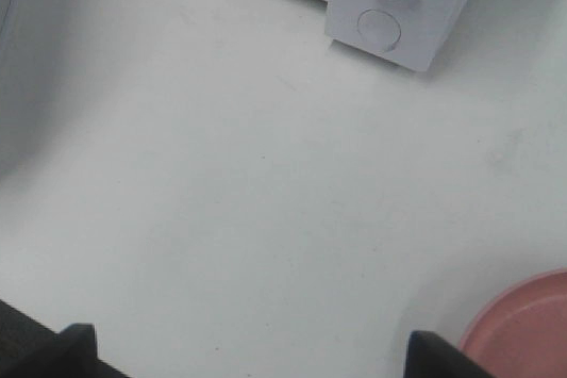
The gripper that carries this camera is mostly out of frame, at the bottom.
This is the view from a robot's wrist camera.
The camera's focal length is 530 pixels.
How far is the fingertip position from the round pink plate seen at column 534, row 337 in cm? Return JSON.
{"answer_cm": 29.6}
